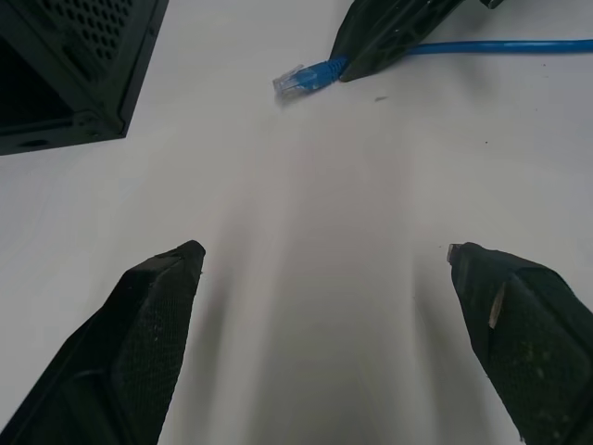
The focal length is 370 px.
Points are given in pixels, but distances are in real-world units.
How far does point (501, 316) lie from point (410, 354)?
0.187ft

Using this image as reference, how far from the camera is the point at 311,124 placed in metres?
0.18

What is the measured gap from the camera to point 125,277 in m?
0.07

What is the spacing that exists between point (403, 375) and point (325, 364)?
0.03 metres

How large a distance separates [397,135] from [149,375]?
144 millimetres

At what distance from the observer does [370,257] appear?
5.72 inches

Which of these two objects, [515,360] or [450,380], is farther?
[450,380]

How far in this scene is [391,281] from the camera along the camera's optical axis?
0.14 m

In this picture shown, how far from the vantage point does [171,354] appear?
8.0cm

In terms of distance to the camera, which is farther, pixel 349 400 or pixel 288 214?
pixel 288 214

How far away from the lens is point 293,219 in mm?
160

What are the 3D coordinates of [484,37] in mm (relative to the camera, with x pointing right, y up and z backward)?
(96, 95, -184)

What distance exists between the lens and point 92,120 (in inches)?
7.80

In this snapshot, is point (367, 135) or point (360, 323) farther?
point (367, 135)

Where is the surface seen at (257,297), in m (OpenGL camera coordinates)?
(-0.016, -0.029, -0.146)

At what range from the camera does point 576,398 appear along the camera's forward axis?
0.187ft

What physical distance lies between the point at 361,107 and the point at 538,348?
142 mm

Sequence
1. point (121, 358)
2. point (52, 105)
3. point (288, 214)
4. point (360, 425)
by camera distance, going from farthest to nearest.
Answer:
1. point (52, 105)
2. point (288, 214)
3. point (360, 425)
4. point (121, 358)

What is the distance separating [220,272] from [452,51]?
158mm

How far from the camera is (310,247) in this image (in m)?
0.15

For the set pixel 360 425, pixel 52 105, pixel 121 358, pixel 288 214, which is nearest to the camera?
pixel 121 358

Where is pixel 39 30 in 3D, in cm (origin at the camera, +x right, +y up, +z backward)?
(-11.1, 8.4, -15.5)

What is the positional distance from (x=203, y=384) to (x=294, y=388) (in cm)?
3.4
